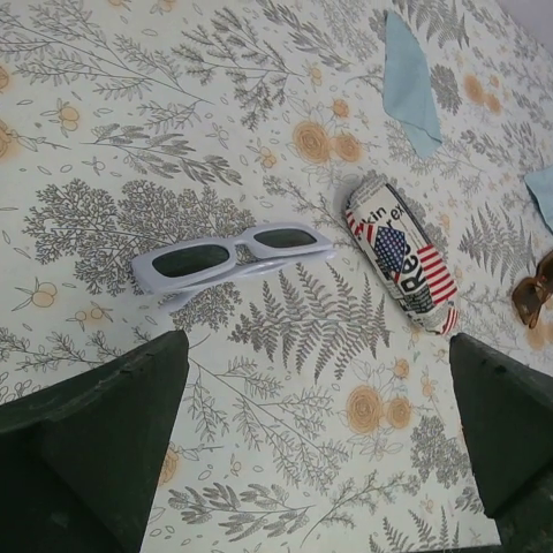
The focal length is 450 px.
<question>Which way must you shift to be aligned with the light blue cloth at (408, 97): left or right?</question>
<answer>I'm going with right.</answer>
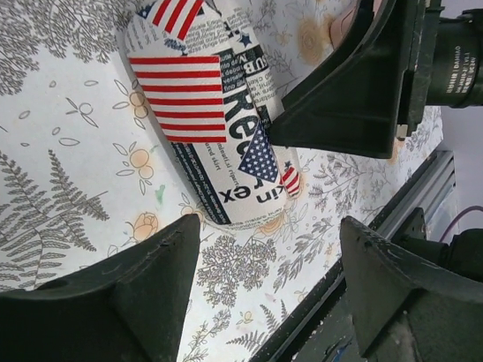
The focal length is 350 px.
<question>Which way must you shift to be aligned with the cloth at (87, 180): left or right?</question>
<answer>I'm going with left.</answer>
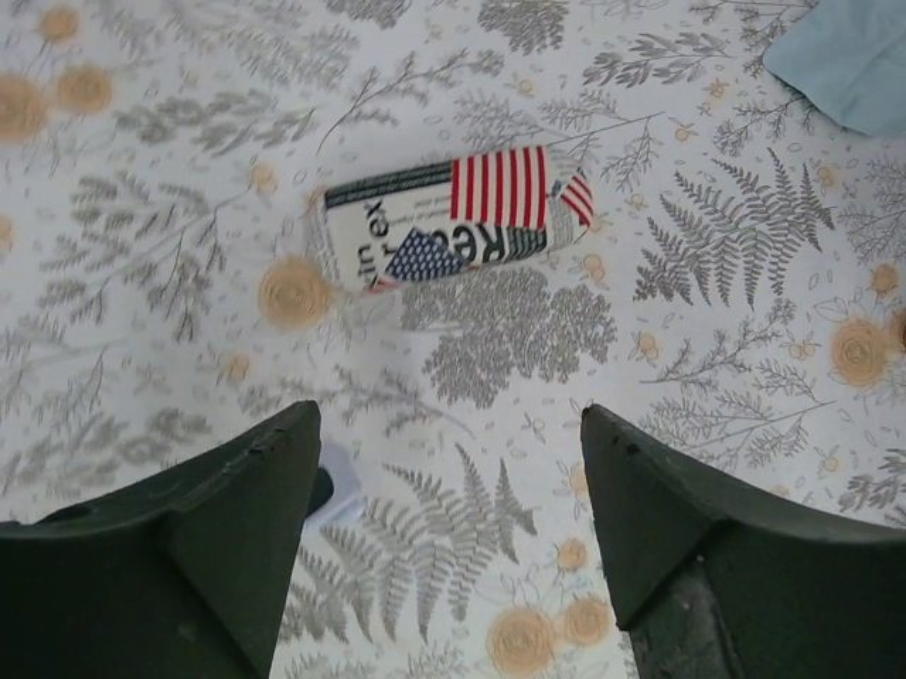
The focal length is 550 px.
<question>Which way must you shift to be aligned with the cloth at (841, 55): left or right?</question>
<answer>I'm going with right.</answer>
